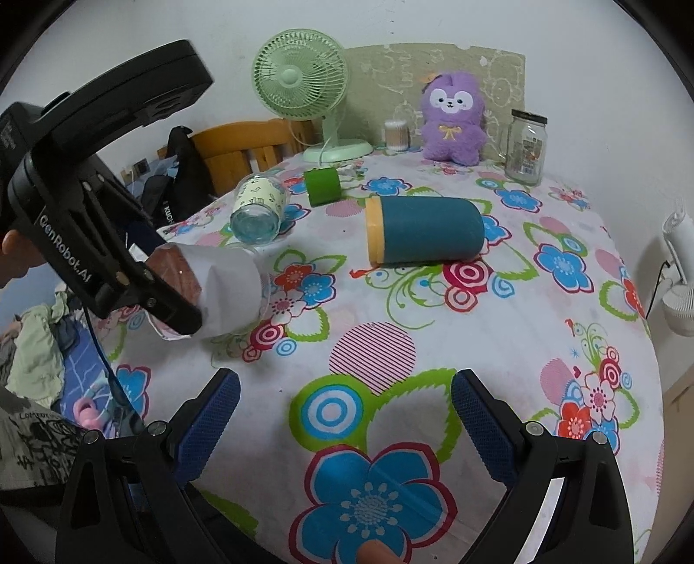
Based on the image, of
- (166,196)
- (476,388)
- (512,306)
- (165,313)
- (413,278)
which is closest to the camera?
(476,388)

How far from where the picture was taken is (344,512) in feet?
0.36

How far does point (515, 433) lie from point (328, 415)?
0.12m

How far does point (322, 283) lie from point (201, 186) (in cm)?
96.8

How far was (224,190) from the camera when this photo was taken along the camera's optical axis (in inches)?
38.57

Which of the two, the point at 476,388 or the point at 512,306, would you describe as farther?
the point at 512,306

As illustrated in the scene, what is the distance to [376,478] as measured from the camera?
0.12m

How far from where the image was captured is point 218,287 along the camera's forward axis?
15.3 centimetres

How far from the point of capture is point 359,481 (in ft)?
0.40

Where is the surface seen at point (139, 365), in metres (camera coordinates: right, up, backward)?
(-0.196, -0.065, -0.193)

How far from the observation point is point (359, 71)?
0.49 m

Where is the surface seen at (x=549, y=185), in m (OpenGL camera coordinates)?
(0.416, 0.227, -0.389)

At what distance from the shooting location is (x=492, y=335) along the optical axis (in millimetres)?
179

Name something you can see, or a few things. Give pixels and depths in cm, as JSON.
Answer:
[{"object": "green fan", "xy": [299, 77], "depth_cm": 38.1}, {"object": "floral tablecloth", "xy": [390, 346], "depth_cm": 18.6}]

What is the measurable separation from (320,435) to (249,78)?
3.148ft

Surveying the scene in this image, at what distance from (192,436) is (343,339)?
0.456 ft

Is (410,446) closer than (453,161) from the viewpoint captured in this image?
Yes

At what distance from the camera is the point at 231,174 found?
0.90 m
